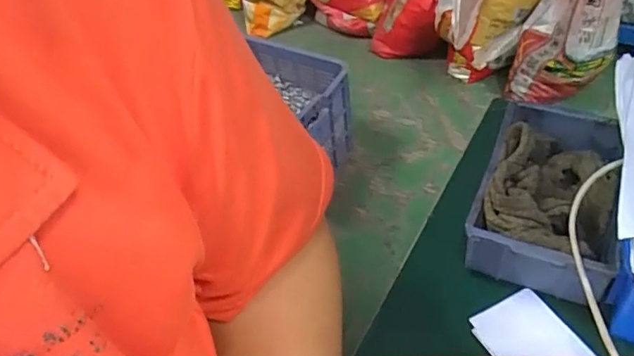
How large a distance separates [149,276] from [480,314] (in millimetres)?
253

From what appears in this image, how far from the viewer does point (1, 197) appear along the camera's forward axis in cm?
13.2

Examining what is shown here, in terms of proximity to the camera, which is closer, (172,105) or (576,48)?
(172,105)

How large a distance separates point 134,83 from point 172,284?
0.070 meters

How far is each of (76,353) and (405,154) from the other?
1.542 meters

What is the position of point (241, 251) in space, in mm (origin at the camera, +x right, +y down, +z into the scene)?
(-32, 32, 232)

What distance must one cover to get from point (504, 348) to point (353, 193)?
116.6 cm

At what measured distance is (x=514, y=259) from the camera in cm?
34.4

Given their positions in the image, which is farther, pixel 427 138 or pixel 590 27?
pixel 427 138

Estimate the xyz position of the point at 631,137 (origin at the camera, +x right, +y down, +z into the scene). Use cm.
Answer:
(19.2, -2.5, 31.4)

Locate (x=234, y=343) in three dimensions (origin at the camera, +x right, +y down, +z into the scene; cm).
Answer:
(-4.2, 8.5, 27.7)

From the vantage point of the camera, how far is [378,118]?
1848mm

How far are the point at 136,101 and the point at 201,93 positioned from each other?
2.4cm

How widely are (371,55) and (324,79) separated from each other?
2.657 ft

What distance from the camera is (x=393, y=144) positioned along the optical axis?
1.714 m

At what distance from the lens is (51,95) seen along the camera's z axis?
0.141 m

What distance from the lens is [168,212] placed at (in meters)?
0.174

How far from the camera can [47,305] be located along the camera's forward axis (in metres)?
0.141

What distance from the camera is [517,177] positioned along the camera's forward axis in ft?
1.169

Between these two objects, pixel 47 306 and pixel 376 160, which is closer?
pixel 47 306

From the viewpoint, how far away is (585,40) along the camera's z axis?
1410 millimetres

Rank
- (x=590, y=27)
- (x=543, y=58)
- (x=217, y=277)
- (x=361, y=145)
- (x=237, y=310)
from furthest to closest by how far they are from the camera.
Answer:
1. (x=361, y=145)
2. (x=543, y=58)
3. (x=590, y=27)
4. (x=237, y=310)
5. (x=217, y=277)

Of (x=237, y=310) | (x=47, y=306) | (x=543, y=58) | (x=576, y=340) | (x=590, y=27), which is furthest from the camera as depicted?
(x=543, y=58)
